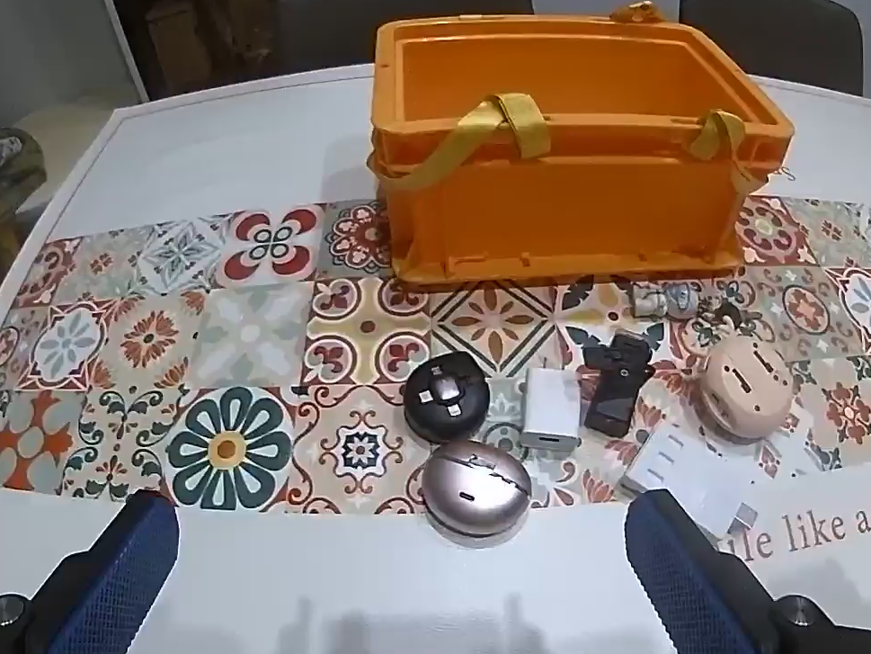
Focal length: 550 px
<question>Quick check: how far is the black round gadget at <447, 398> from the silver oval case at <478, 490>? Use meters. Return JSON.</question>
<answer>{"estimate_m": 0.063}</answer>
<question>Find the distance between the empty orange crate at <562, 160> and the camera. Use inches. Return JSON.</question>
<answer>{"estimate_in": 12.7}</answer>
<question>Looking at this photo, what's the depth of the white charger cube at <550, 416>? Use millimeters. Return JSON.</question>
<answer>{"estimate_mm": 323}</answer>
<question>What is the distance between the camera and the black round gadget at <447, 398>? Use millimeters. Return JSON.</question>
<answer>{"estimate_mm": 333}</answer>
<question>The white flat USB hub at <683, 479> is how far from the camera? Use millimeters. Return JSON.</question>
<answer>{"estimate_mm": 292}</answer>
